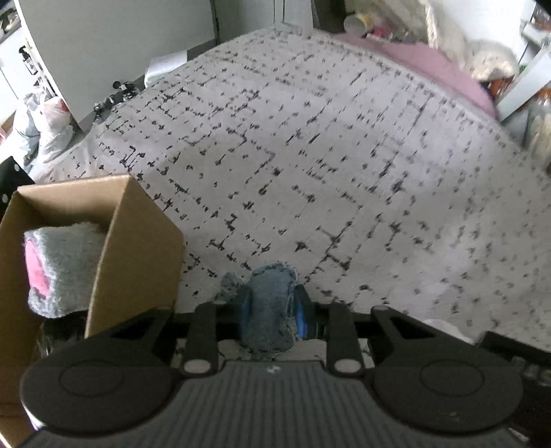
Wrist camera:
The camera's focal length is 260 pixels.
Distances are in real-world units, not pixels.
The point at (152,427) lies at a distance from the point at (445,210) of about 26.9 cm.
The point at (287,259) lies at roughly 19.9 cm from the camera.
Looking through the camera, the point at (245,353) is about 16.2 cm away.
